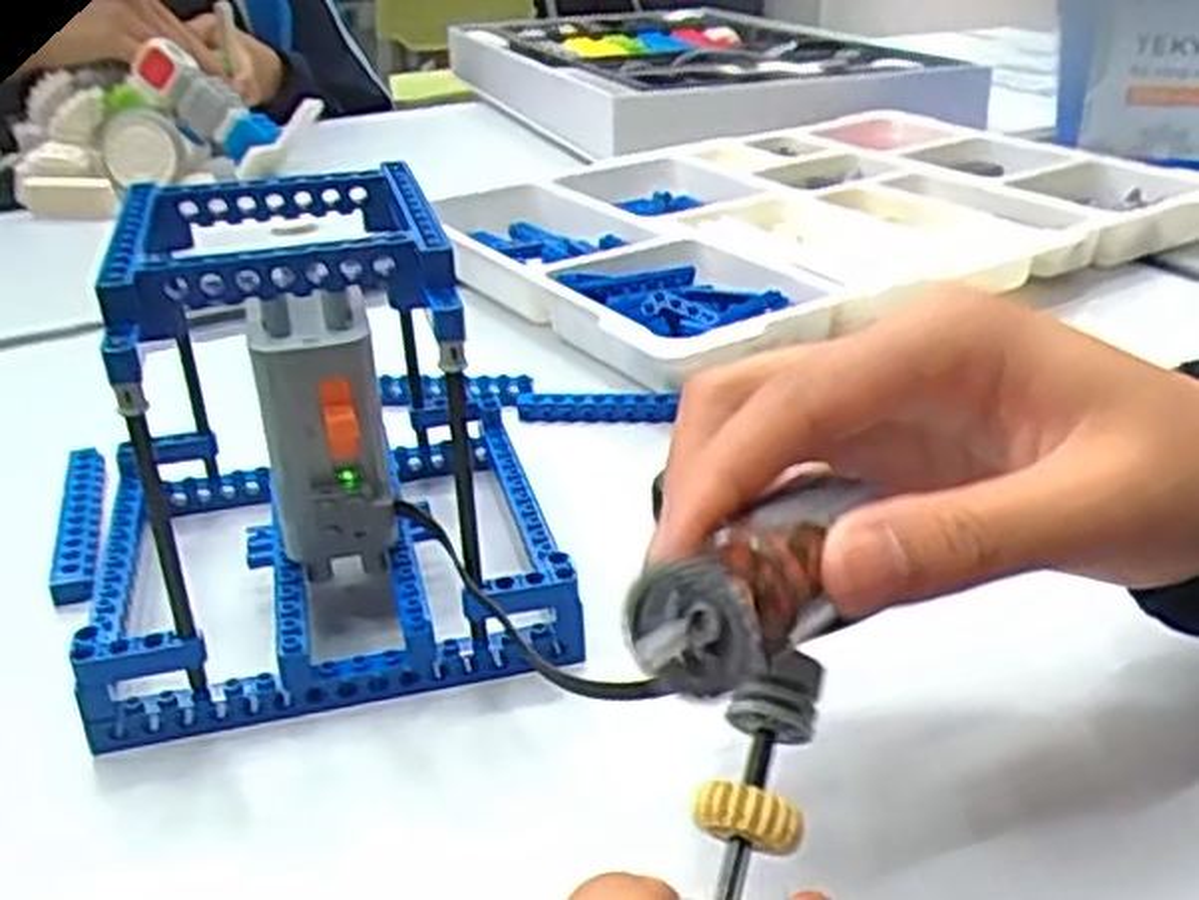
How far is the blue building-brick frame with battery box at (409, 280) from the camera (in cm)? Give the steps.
Opposite edges: (319, 174), (319, 713)
Actual span ~ 15.4 cm
Span in pixels = 713 - 174 = 539 px
Focal length ~ 1180 px
Depth = focal length * actual span / span in pixels = 1180 * 15.4 / 539 = 33.7 cm
